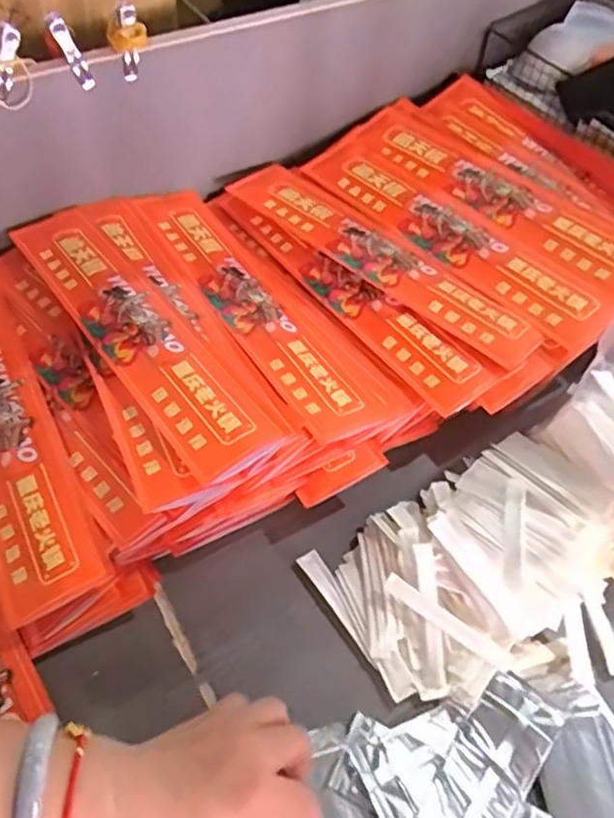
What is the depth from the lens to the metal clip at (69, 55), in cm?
53.9
